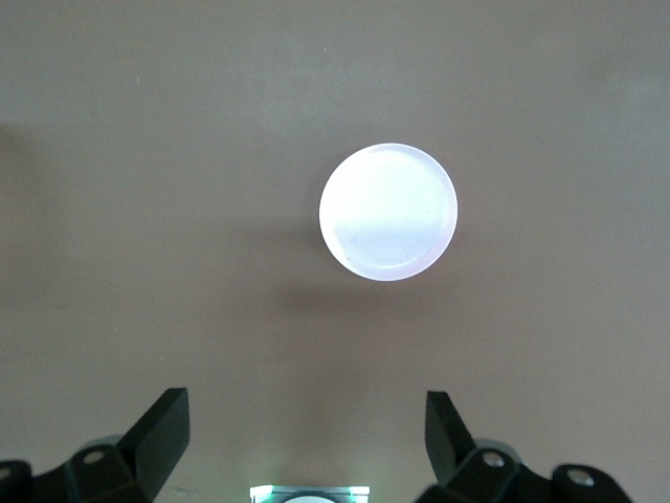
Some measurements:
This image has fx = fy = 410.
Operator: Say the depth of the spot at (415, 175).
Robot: 54.4 cm
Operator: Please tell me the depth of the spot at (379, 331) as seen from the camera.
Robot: 60.1 cm
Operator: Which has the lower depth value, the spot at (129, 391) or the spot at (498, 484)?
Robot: the spot at (498, 484)
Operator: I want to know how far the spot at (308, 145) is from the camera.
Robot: 53.6 cm
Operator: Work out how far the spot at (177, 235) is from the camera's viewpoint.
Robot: 56.2 cm
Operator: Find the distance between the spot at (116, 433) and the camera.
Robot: 63.4 cm
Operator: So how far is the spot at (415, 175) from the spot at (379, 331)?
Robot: 23.1 cm
